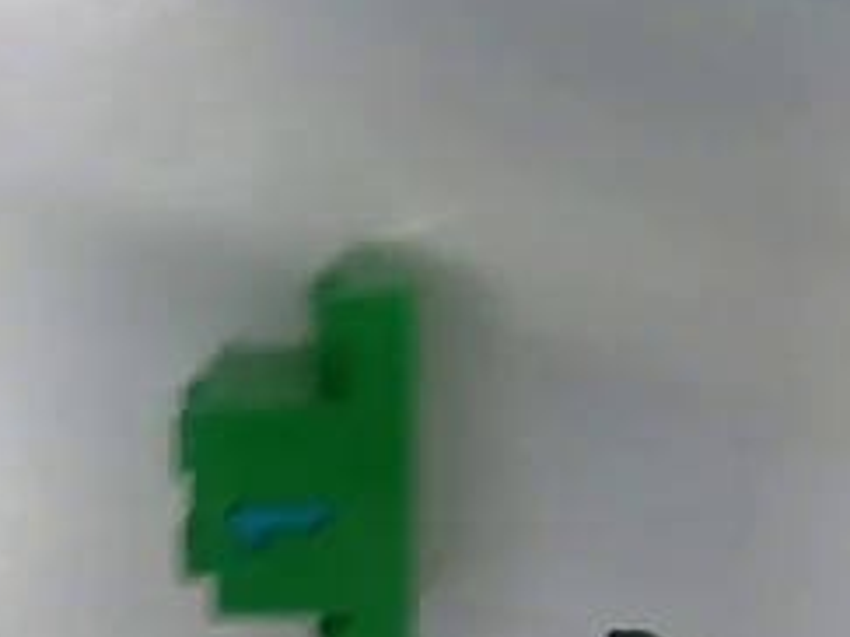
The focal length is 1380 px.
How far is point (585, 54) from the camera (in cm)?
20.0
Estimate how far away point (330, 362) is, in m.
0.188
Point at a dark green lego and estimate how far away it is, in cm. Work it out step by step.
Location: (295, 439)
Opposite edges: (189, 477), (413, 480)
Size in the image = √((413 - 189)² + (480 - 477)²) = 224 px
Physical size ≈ 3.1 cm
Distance from the camera = focal length × physical size / size in the image = 1380 × 3.1 / 224 = 19.1 cm
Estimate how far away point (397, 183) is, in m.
0.206
